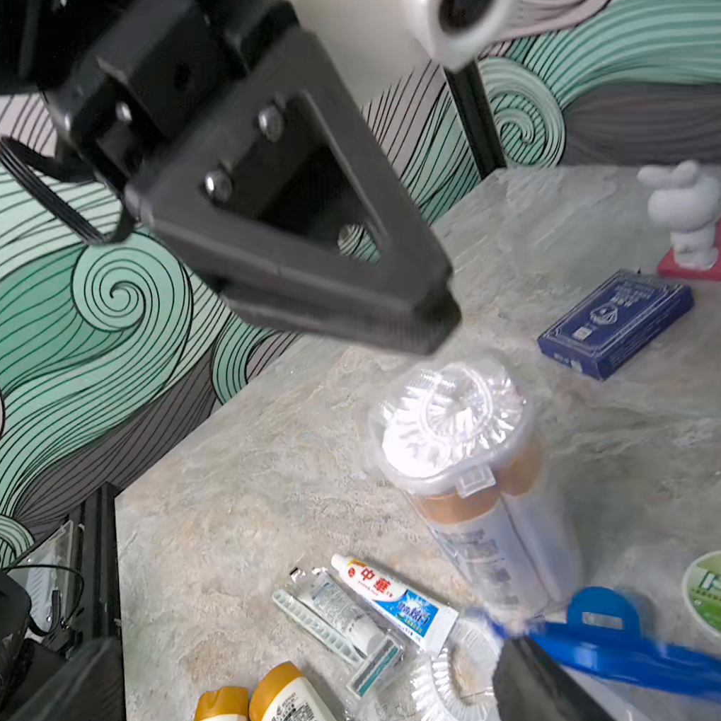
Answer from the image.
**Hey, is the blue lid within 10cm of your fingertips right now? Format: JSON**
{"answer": false}

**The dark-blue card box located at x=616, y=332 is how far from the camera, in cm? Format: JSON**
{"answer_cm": 36.9}

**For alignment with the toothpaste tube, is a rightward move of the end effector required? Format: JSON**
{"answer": true}

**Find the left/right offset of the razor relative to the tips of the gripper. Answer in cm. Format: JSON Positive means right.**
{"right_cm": 2.8}

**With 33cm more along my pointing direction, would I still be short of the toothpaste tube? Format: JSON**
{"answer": false}

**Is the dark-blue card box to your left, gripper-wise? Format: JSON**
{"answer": false}

